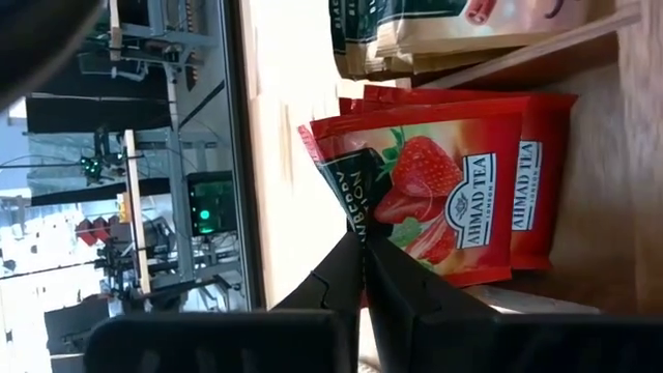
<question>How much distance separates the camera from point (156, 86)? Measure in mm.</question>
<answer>It's 3475 mm away.</answer>
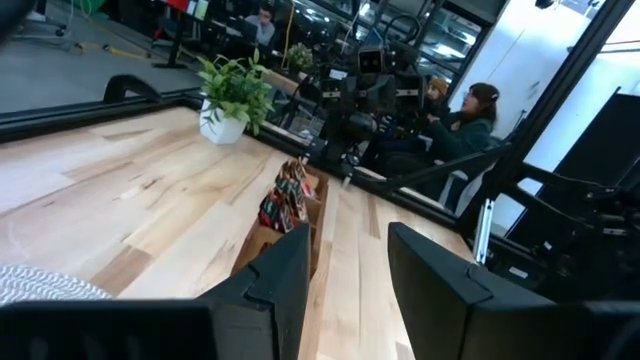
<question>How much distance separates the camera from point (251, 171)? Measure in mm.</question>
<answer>It's 585 mm away.</answer>
